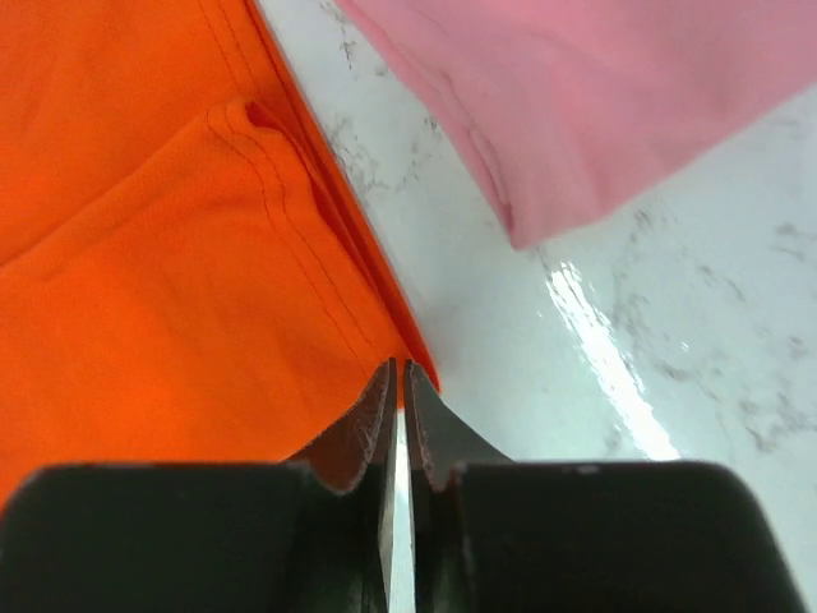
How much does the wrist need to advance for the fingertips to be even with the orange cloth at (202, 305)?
1.3 in in the pointing direction.
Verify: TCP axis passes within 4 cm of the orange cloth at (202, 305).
no
